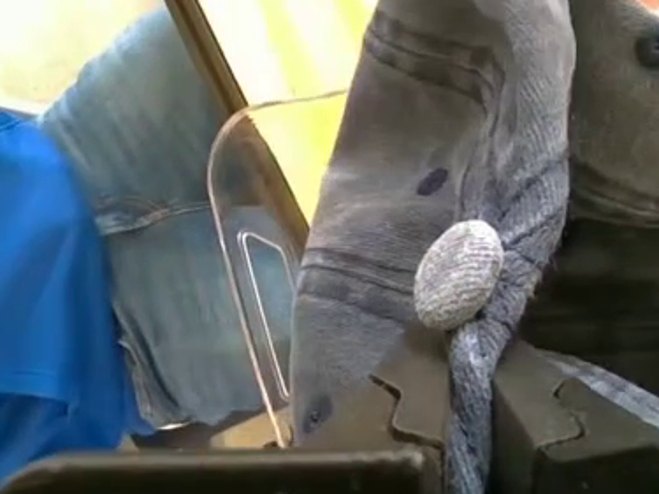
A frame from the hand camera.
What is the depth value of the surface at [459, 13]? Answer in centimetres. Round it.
12

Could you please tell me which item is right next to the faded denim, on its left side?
The bright blue cloth.

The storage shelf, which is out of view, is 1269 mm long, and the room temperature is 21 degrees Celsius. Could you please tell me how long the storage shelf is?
1269 mm.

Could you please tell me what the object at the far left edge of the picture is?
It is a piece of bright blue fabric that looks like a garment.

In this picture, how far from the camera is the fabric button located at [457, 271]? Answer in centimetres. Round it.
9

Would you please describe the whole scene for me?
The photo shows a close-up of worn grey fabric with stitched seams and a twisted band carrying a round, pale, fabric-textured button, near dark gripper parts at the bottom. Behind it are a clear plastic piece with a slot, some faded blue denim and a bright blue cloth. A bright yellow area is visible near the top.

